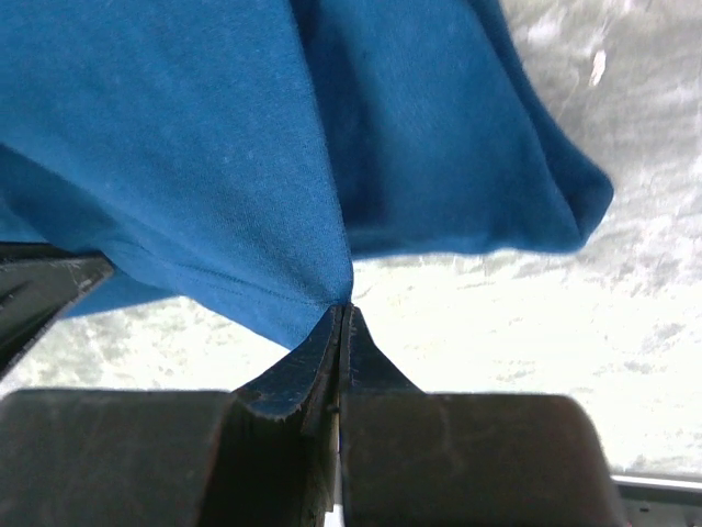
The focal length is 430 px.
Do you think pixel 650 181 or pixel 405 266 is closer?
pixel 650 181

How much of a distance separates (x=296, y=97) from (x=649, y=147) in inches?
4.52

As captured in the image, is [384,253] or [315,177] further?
[384,253]

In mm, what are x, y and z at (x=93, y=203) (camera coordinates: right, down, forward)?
(-118, -26, 189)

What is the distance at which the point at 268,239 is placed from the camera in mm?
151

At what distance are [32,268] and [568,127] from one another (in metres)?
0.219

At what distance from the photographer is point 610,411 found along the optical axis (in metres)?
0.245

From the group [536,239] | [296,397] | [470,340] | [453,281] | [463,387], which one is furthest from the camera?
[463,387]

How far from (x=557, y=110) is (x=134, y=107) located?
14.0cm

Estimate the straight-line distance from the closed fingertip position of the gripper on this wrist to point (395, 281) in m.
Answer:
0.060

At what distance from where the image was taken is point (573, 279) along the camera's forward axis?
0.183 m

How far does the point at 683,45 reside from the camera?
4.67 inches

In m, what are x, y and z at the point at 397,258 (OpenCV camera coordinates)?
(0.017, -0.001, 0.194)

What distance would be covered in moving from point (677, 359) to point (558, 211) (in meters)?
0.131

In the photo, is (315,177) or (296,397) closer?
(296,397)

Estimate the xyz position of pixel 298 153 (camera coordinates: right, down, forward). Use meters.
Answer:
(-0.019, -0.034, 0.135)

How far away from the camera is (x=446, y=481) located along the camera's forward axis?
3.0 cm

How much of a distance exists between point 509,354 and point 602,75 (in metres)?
0.144

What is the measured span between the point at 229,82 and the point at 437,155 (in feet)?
0.227

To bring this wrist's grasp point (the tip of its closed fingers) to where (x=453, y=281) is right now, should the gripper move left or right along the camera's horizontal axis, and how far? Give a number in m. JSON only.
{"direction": "right", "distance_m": 0.048}

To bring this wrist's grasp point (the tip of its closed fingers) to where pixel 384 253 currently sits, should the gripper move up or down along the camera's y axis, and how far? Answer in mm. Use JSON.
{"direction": "up", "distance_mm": 22}

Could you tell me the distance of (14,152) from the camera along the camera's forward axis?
0.595 ft

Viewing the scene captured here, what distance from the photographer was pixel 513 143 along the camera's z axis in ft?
0.435

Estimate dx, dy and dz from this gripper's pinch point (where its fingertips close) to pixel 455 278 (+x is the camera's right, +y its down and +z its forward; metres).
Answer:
(0.049, -0.011, 0.047)

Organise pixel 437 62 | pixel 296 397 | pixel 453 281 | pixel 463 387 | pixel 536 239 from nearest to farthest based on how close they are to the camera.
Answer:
pixel 296 397
pixel 437 62
pixel 536 239
pixel 453 281
pixel 463 387

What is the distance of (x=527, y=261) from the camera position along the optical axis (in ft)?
0.596

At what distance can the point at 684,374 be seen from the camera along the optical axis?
212 millimetres
